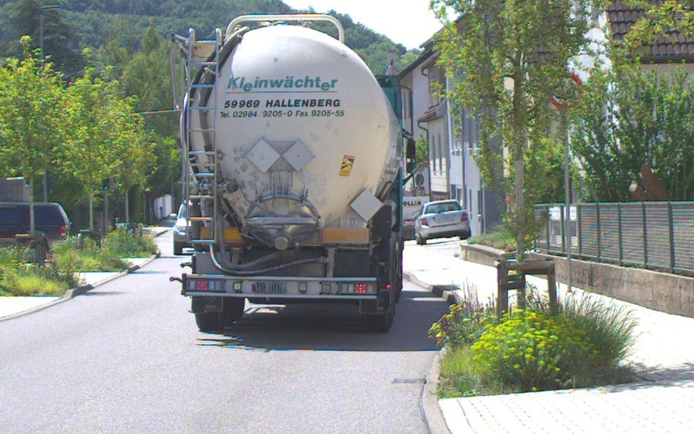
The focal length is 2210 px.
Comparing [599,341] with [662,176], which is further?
[662,176]

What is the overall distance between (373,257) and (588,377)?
24.8 ft

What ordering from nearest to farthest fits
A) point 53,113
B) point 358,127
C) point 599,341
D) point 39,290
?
point 599,341 → point 358,127 → point 39,290 → point 53,113

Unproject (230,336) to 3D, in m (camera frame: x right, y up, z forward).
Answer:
(-1.43, -1.45, 27.05)

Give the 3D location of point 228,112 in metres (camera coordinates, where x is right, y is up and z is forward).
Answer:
(-1.39, 1.21, 25.88)

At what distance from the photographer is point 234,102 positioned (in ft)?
84.7

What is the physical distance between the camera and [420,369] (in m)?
22.1

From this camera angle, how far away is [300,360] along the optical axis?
76.8 ft

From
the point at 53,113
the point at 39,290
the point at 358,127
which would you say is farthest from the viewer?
the point at 53,113

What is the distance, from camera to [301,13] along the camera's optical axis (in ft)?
86.4

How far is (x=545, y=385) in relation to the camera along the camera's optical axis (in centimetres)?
1866

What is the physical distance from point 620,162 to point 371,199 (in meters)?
16.1

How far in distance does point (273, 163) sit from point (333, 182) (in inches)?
29.6

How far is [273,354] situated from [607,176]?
18819mm

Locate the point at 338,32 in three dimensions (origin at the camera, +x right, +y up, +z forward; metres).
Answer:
(-0.10, 2.16, 26.07)

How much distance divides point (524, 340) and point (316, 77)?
7.66m

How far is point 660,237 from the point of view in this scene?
100ft

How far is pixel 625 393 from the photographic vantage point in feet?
58.5

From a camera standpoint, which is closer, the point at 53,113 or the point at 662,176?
the point at 662,176

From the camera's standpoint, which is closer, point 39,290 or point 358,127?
point 358,127

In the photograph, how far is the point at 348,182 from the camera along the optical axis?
25.9 meters

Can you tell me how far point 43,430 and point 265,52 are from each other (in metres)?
10.4

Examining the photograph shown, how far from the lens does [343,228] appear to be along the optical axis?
85.9 ft
